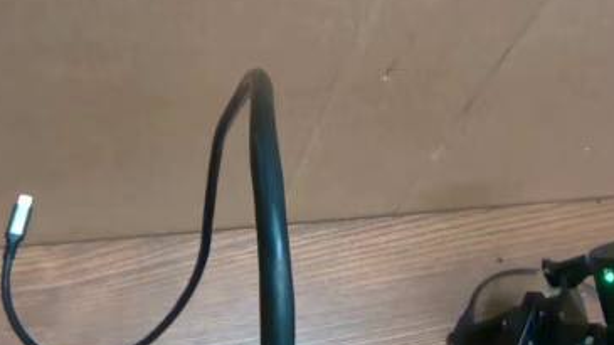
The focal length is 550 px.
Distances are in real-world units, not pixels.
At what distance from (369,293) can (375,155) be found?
0.500 feet

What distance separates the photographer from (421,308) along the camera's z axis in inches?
23.11

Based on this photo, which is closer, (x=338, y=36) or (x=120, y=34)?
(x=120, y=34)

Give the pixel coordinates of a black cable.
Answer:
[271, 201]

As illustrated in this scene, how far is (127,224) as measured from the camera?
20.88 inches

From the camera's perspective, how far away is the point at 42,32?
1.088ft

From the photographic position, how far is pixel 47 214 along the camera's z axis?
1.596ft

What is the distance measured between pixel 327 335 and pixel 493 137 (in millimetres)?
259

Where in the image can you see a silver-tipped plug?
(19, 214)

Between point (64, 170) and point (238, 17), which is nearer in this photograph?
point (238, 17)

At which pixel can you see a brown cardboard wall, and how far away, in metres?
(84, 34), 0.340 metres

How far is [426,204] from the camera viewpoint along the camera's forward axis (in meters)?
0.645

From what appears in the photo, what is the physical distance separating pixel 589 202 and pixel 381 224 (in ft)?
1.006

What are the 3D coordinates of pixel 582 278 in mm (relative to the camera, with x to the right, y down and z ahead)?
(256, 99, 514)

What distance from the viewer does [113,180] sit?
1.542 ft

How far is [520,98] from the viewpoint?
0.508m

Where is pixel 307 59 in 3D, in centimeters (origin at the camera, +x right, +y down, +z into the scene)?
(0.0, -8.3, 40.4)

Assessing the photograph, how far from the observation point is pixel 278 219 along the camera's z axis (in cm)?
8.9

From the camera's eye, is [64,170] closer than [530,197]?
Yes

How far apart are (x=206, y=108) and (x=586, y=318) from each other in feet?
1.250
